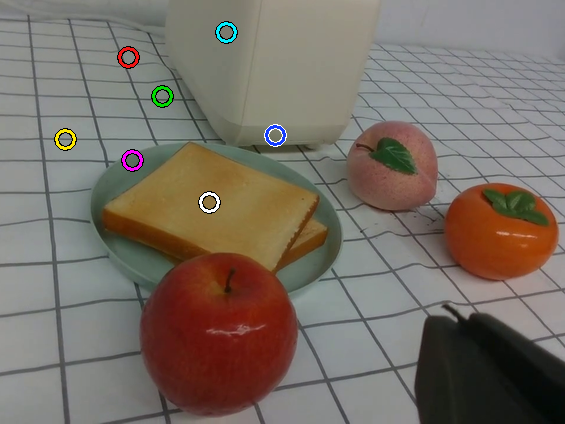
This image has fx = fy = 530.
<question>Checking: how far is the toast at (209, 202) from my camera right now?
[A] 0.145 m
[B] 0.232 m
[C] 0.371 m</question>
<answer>[C] 0.371 m</answer>
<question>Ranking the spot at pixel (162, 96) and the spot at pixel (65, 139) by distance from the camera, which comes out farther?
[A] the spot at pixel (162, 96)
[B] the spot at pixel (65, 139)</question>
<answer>[A] the spot at pixel (162, 96)</answer>
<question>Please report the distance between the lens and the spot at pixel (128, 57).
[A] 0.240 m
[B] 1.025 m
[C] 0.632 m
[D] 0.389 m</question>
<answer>[C] 0.632 m</answer>
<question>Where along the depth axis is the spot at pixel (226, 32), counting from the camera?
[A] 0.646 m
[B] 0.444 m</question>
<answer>[B] 0.444 m</answer>
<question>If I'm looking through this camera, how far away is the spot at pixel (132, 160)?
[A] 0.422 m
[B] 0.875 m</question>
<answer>[A] 0.422 m</answer>
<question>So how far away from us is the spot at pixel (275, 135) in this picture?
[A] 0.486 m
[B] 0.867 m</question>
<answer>[A] 0.486 m</answer>
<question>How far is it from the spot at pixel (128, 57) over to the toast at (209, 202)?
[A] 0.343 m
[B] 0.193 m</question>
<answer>[A] 0.343 m</answer>
